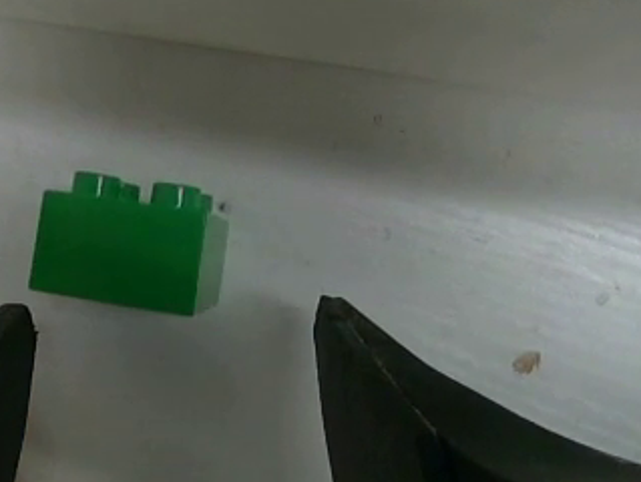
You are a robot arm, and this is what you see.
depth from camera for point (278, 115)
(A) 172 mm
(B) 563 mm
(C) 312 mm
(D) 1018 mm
(A)
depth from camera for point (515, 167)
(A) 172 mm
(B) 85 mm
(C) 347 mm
(A)
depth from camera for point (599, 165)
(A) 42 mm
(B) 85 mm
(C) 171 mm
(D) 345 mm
(C)
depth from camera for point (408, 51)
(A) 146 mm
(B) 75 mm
(A)
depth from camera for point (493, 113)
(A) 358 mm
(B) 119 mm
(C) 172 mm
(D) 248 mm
(C)
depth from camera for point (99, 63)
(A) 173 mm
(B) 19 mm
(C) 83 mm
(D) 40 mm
(A)
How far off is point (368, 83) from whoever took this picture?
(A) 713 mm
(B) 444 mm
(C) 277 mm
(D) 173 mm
(D)
